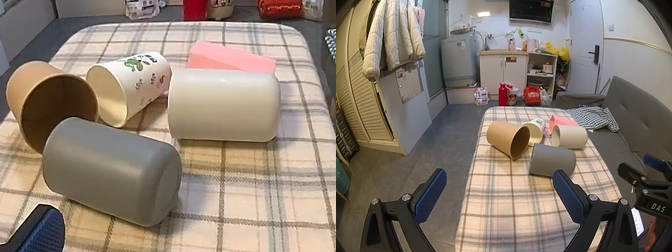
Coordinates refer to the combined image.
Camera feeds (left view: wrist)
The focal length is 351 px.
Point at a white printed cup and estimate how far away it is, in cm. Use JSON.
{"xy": [131, 87], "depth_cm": 34.9}
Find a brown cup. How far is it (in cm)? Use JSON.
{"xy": [50, 104], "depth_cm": 38.5}
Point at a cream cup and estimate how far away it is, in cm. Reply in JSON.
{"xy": [223, 107], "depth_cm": 31.5}
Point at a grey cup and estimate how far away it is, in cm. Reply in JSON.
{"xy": [113, 172], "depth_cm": 24.2}
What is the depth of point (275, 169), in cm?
32.3
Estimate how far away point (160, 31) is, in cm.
56.7
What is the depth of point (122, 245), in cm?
26.1
